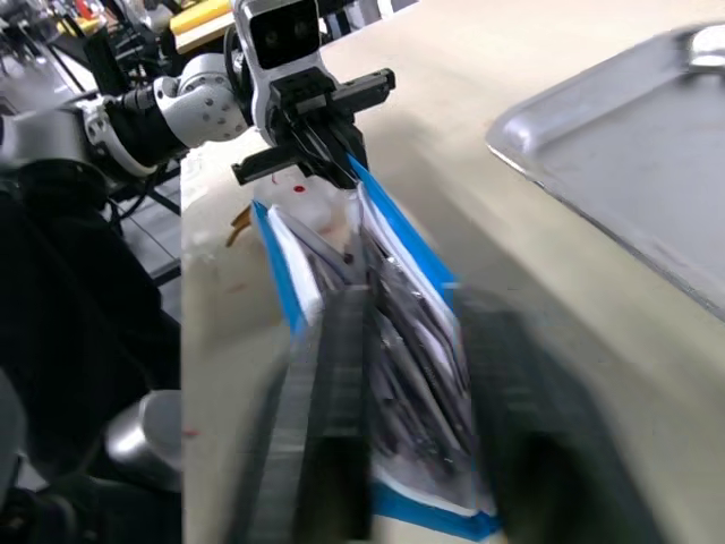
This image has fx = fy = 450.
I'd like the distance from the camera to the spot at pixel [451, 178].
About 12.9 in
Can you estimate how far the spot at pixel [519, 189] is from the spot at pixel [451, 178]?
About 2.1 in
ok so the spot at pixel [394, 139] and the spot at pixel [195, 86], which one is further away from the camera in this shot
The spot at pixel [394, 139]
Which of the spot at pixel [519, 189] or the spot at pixel [195, 104] is the shorter distance from the camera?
The spot at pixel [519, 189]
i need the depth for the spot at pixel [170, 441]
About 15.3 in
